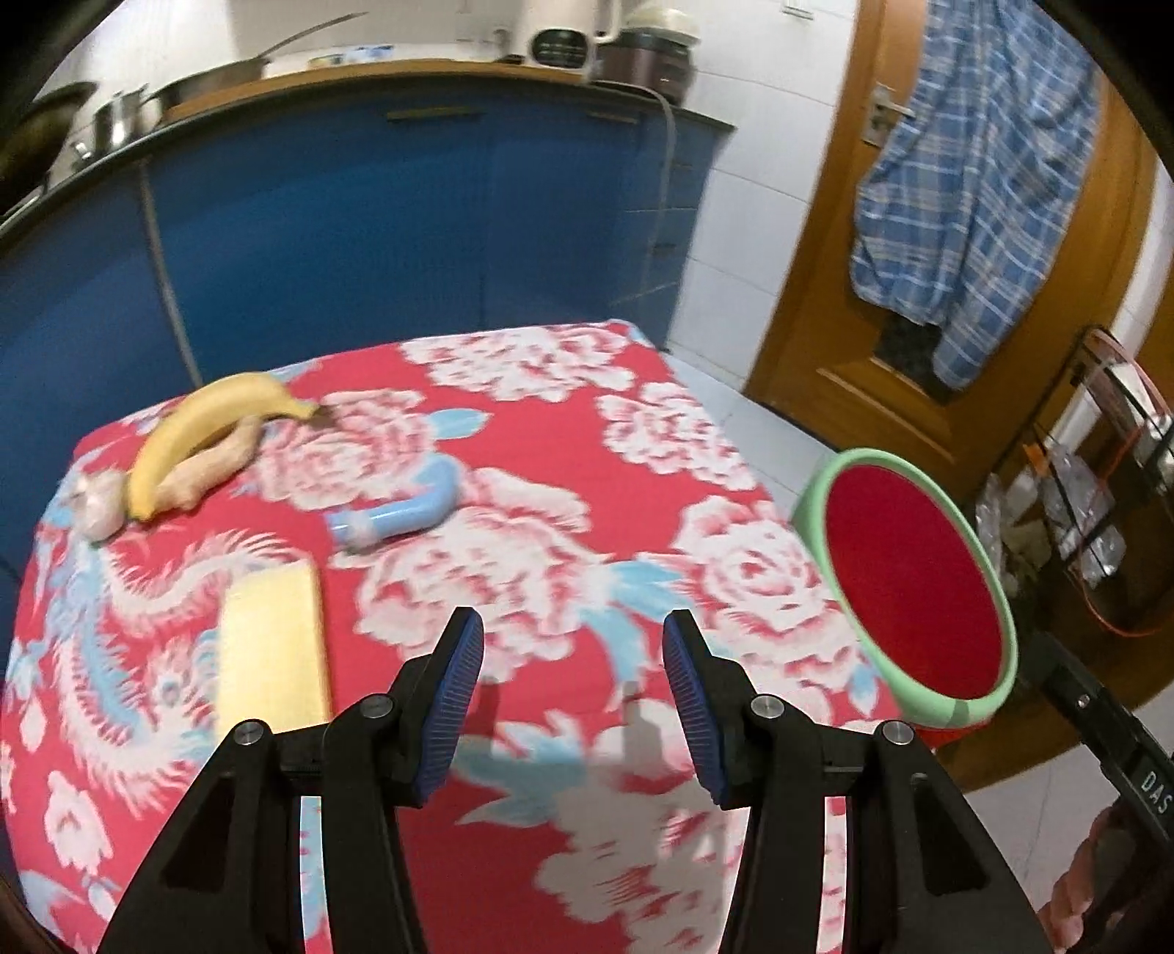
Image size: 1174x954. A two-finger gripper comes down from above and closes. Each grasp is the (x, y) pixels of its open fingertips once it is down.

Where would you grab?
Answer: [[327, 552], [475, 492]]

